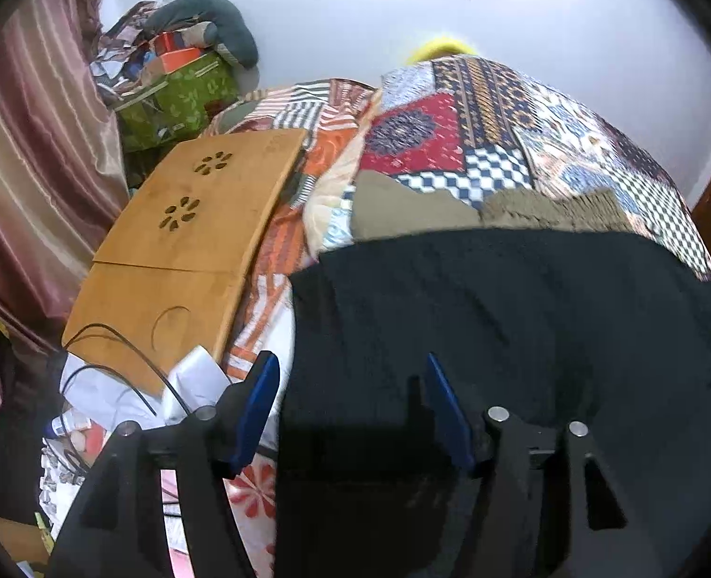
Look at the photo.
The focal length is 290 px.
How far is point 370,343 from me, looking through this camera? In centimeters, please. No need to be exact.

17 cm

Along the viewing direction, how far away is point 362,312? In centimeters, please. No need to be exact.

18 cm

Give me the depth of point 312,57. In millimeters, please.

1009 mm

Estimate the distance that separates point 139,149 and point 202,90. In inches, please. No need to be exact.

17 in

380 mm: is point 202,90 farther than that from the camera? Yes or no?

Yes

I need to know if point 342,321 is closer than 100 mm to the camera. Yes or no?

No

